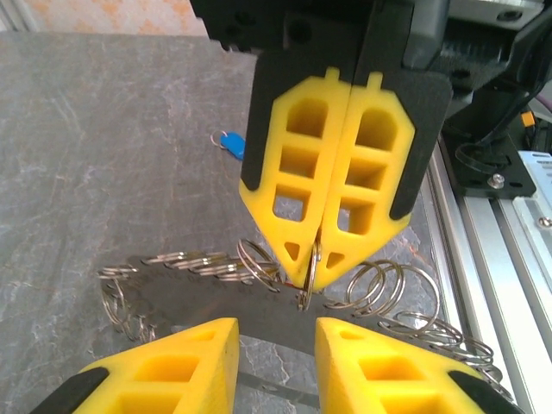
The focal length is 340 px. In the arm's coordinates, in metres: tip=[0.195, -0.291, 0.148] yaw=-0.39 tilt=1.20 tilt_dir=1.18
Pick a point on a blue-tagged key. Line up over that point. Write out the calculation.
Blue-tagged key: pixel (231, 144)
Going straight down, the gripper lands: below the picture
Offset right in the picture ≈ -0.049 m
Offset up in the picture ≈ 0.262 m
Picture right, in the arm's axes = (cos(yaw), sin(yaw)) = (cos(-0.39), sin(-0.39)) = (0.925, -0.380)
Picture up, in the arm's axes = (-sin(yaw), cos(yaw)) = (0.380, 0.925)
Move = offset right × picture right + offset up × picture up = -0.049 × (0.925, -0.380) + 0.262 × (0.380, 0.925) = (0.054, 0.261) m
Goal = tip + move = (0.195, -0.291) + (0.054, 0.261) = (0.249, -0.030) m
Distance to move = √(0.054² + 0.261²) = 0.267 m
Lined up already (within 0.02 m)? 0.267 ≥ 0.02, so no
